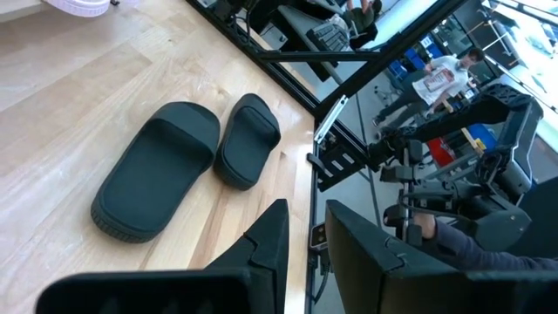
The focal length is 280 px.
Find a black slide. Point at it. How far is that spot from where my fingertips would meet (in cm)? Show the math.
Where the fingertips would meet: pixel (307, 209), depth ≈ 11.0 cm
Black slide: pixel (169, 153), depth ≈ 34.5 cm
Forward = object depth − fingertip depth = 34.5 − 11.0 = 23.5 cm
Right of the fingertips ≈ -14.6 cm
Down from the fingertips ≈ -2.7 cm
Straight-line distance = √(forward² + right² + down²) = √(23.5² + (-14.6)² + (-2.7)²) = 27.8 cm
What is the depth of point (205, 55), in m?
0.598
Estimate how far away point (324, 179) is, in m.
0.939
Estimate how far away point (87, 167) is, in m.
0.304
